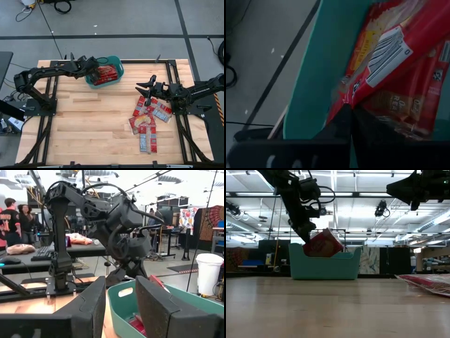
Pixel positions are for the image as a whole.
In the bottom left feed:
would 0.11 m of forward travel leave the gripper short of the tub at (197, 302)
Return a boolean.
true

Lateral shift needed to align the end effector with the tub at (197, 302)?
Compared with the fingertips, the tub at (197, 302) sits off to the side by 0.215 m right.

